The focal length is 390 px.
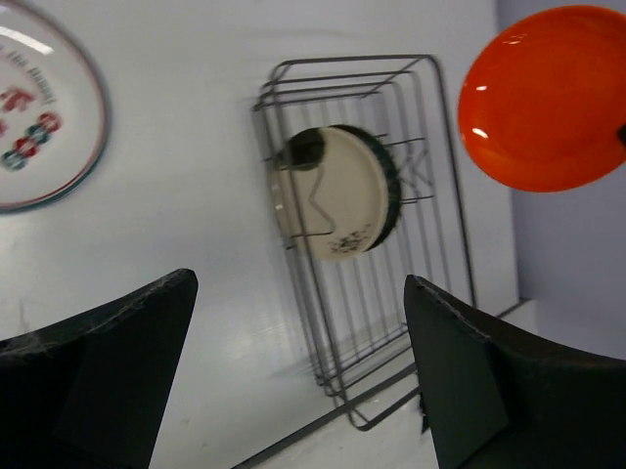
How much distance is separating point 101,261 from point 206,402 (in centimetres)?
19.7

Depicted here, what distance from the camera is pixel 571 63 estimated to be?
1.039 ft

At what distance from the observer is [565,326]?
0.795 metres

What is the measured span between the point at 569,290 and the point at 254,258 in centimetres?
67.4

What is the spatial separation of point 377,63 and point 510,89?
251 millimetres

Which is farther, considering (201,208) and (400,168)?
(400,168)

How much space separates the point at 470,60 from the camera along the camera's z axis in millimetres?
671

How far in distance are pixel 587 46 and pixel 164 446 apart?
549 millimetres

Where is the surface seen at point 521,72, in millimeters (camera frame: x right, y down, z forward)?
(183, -142, 334)

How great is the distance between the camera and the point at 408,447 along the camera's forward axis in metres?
0.628

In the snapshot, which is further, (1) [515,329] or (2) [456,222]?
(2) [456,222]

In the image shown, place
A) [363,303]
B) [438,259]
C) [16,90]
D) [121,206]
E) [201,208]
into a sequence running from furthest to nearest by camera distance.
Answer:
[438,259] > [363,303] > [201,208] > [121,206] > [16,90]

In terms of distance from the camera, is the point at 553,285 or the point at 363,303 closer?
the point at 363,303

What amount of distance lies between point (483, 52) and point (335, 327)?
1.211 feet

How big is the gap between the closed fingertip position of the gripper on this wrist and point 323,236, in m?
0.286

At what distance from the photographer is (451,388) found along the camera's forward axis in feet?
0.322

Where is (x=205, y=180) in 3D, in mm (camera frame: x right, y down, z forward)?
(-116, -61, 422)

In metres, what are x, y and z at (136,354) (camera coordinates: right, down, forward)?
(-0.047, 0.032, 0.103)

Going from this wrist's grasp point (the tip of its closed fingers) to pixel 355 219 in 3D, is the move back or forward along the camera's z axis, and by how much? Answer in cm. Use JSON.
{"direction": "forward", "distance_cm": 25.5}

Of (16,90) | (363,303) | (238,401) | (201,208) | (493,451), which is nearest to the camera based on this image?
(493,451)

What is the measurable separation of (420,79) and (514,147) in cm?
29.4

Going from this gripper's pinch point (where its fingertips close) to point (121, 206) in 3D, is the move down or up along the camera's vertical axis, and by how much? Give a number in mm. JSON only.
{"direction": "up", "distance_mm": 45}

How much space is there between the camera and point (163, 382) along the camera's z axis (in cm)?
12.2

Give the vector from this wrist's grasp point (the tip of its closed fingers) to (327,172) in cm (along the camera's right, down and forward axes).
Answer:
(2.2, -8.4, 26.2)

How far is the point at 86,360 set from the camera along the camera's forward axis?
8.1cm

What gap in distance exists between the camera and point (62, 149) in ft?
1.106

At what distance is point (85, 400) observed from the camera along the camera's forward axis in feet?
0.264
